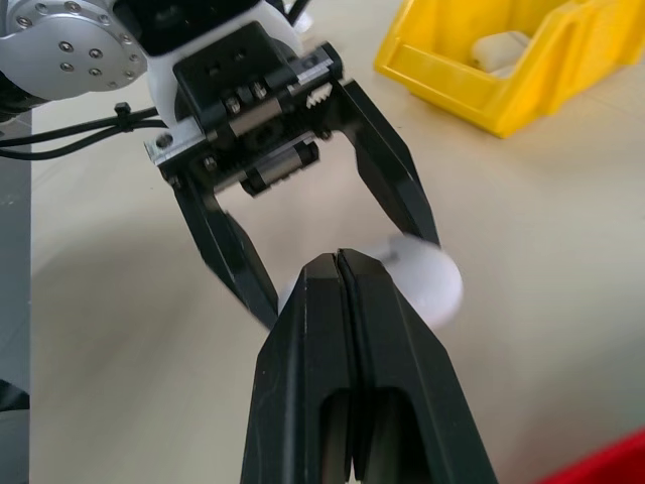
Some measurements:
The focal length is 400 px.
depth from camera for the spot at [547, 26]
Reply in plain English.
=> It's roughly 21.4 centimeters from the lens.
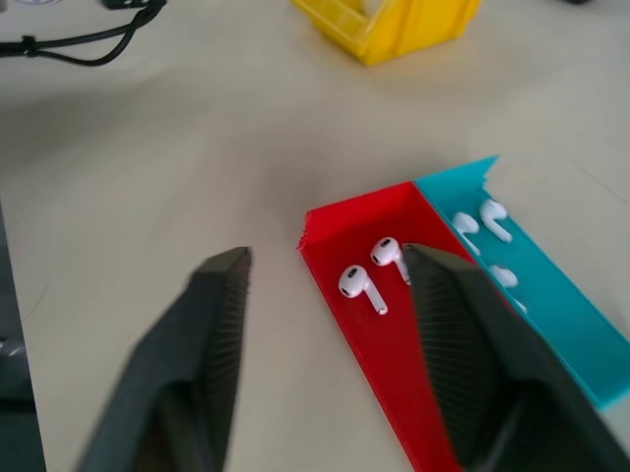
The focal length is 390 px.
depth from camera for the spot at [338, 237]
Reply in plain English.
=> It's roughly 24.5 centimeters from the lens.
